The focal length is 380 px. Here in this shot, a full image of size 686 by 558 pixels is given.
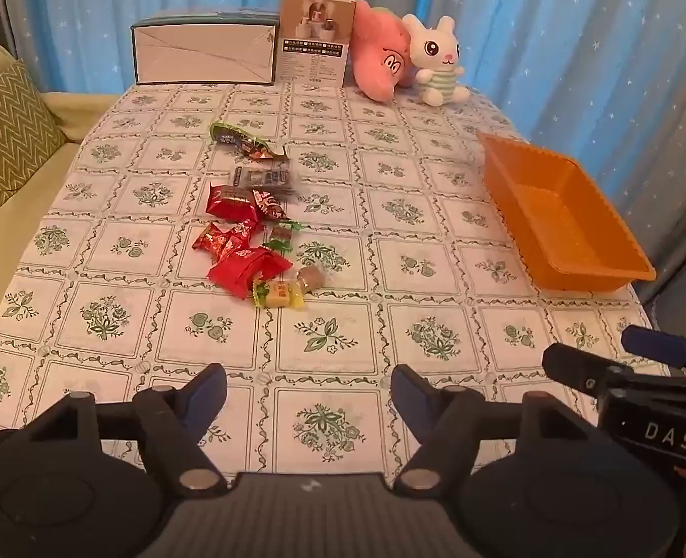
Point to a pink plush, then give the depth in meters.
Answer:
[378,58], 0.629 meters

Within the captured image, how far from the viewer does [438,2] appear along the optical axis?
2.253ft

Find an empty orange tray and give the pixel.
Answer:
(561,217)

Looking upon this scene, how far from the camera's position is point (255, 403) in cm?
27.4

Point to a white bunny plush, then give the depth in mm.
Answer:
[436, 60], 614 mm

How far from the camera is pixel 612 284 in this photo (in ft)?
1.319

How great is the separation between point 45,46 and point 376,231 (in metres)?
1.392

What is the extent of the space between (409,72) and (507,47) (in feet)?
1.200

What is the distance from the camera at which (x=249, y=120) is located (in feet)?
1.738

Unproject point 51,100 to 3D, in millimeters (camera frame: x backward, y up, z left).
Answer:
(-880, 608, 958)

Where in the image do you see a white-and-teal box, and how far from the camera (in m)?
(206, 52), 0.562 m

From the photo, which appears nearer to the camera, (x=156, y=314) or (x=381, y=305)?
(x=156, y=314)

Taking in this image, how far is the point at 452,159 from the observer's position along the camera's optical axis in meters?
0.554

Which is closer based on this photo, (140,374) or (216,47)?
(140,374)

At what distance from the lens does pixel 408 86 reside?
73.2cm

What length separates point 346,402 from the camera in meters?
0.288

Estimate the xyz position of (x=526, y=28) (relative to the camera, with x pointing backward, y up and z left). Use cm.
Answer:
(-73.1, 63.7, -48.8)

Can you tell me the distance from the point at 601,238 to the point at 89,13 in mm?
1453

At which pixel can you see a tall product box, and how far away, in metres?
(317, 37), 0.588 metres

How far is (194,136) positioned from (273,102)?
16.5 cm

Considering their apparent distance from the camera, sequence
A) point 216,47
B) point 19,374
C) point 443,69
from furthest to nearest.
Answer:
point 443,69
point 216,47
point 19,374

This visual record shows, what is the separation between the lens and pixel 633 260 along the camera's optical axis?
1.349 feet
